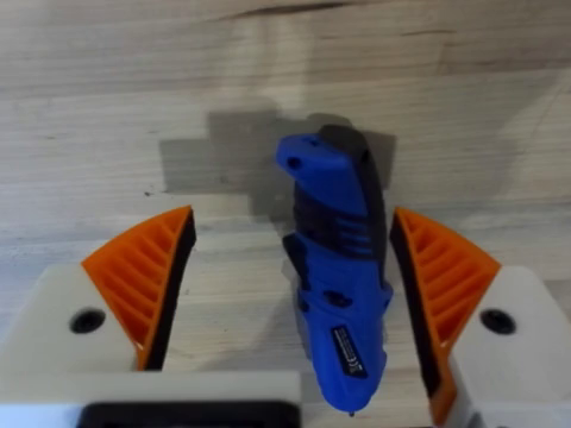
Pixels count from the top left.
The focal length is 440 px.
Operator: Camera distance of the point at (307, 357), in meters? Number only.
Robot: 0.33
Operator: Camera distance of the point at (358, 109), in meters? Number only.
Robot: 0.23
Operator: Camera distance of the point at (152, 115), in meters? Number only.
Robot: 0.23
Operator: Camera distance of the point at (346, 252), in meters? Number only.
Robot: 0.22
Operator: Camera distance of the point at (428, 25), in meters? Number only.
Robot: 0.21
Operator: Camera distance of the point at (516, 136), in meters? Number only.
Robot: 0.24
